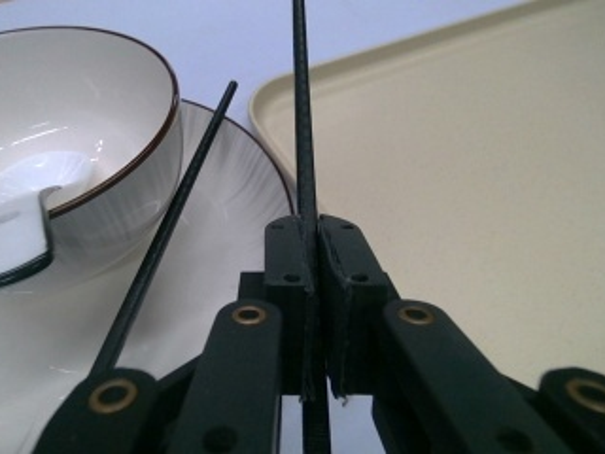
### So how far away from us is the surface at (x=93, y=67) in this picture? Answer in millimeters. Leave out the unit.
168

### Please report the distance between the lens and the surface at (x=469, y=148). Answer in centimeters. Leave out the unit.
23.5

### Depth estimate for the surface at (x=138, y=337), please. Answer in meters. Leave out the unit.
0.154

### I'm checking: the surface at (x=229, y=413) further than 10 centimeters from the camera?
no

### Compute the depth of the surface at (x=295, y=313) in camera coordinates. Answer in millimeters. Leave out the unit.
79

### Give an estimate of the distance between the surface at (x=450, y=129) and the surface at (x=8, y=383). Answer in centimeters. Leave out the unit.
24.6

